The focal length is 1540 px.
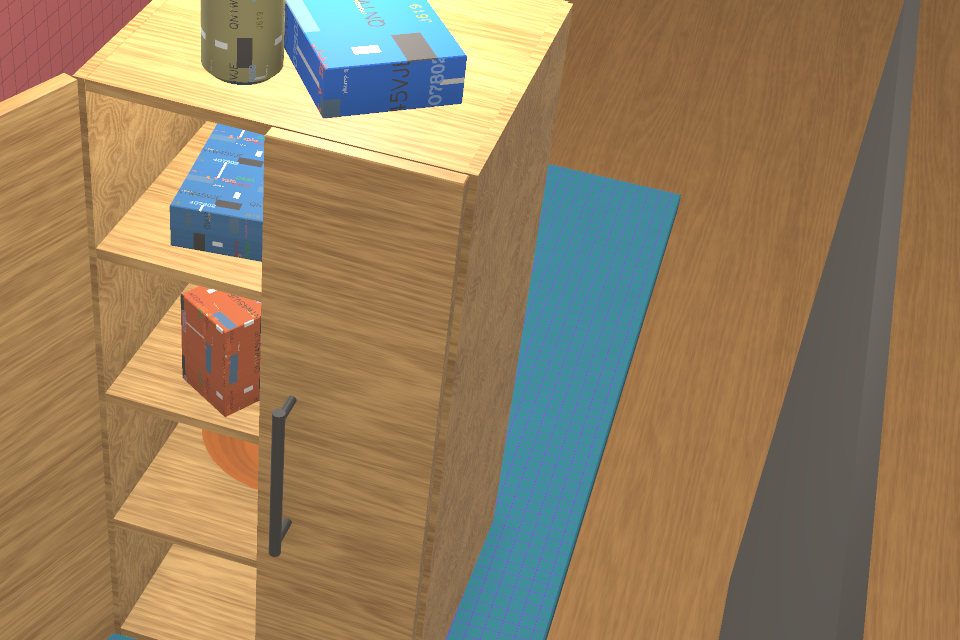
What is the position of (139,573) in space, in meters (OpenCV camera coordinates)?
(-0.349, 0.259, 1.571)

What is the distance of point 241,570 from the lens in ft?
5.360

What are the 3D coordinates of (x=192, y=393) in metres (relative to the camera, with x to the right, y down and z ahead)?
(-0.257, 0.066, 1.372)

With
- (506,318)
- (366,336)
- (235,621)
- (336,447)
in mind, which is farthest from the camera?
(235,621)

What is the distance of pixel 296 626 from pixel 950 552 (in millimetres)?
1785

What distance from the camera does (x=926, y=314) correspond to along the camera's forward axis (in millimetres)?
3468

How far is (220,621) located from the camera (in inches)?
62.10

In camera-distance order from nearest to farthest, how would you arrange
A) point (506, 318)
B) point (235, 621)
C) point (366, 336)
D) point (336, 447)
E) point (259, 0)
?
point (259, 0)
point (366, 336)
point (336, 447)
point (506, 318)
point (235, 621)

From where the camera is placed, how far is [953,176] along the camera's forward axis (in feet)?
12.967

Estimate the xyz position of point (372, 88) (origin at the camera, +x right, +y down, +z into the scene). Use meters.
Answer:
(-0.081, -0.174, 1.153)

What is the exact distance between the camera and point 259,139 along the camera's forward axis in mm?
1340

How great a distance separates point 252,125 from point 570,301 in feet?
3.236

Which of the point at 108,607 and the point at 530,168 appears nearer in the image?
the point at 530,168

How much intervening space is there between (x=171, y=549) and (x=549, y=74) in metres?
0.686

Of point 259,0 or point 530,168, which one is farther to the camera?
point 530,168

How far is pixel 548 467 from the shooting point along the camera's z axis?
5.974 ft

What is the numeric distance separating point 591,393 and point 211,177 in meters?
0.774

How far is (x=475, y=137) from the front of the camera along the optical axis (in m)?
1.156

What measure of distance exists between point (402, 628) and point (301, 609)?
100 mm

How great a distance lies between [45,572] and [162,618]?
19.1cm

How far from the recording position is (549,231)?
220.4 centimetres

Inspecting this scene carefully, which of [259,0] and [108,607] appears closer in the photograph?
[259,0]

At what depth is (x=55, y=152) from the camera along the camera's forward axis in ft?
3.868
